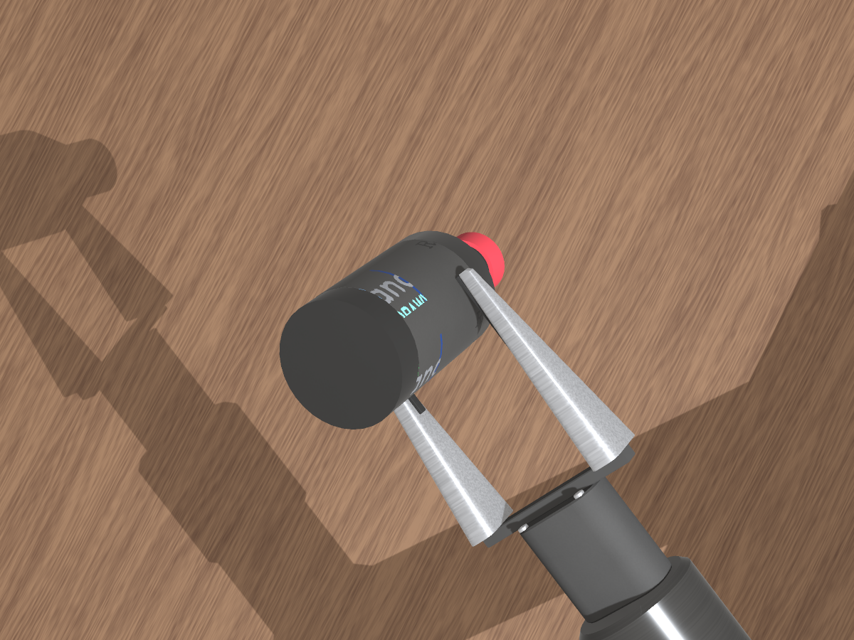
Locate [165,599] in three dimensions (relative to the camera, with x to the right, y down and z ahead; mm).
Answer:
(-265, 283, 1608)

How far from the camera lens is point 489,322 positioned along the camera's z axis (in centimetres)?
67.9

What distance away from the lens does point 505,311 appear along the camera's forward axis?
2.209 feet

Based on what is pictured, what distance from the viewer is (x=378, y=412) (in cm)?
64.0

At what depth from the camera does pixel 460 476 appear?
70.9 cm

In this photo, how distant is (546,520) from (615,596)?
0.145ft

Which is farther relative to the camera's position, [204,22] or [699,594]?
[204,22]

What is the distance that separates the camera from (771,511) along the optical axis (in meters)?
1.616

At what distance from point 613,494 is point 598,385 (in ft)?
3.098

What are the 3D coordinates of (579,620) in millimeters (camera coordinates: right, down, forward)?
(154, 304, 1607)

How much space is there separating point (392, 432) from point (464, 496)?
3.013 feet

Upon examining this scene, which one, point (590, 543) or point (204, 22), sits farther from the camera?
point (204, 22)

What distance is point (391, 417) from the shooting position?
1623 mm

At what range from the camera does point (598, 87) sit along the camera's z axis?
165.1 cm

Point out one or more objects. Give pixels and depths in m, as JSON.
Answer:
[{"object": "bottle", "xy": [386, 328], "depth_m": 0.627}]

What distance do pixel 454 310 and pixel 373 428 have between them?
96.2 centimetres

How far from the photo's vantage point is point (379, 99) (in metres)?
1.650

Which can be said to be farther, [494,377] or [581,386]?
[494,377]
